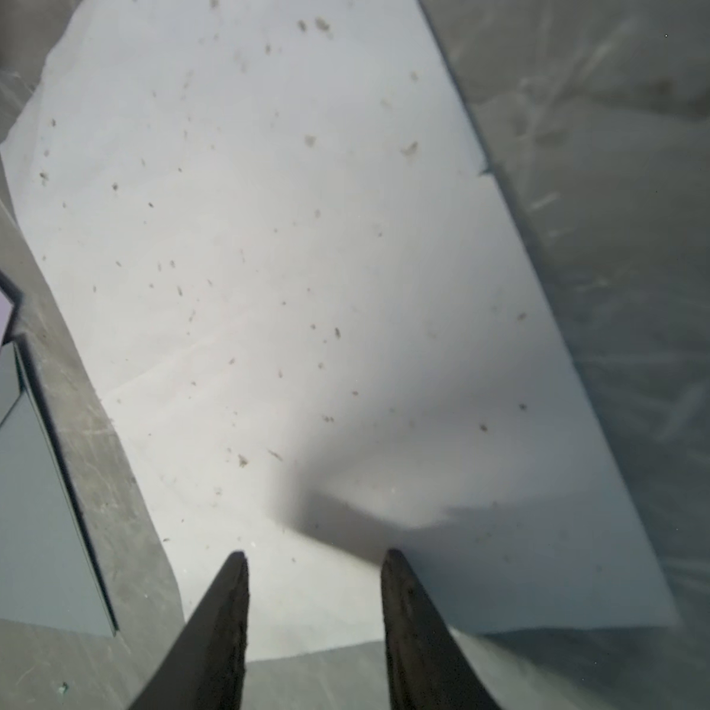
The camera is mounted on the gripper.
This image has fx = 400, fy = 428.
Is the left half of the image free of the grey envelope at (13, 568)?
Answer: No.
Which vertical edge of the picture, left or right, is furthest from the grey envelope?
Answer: Right.
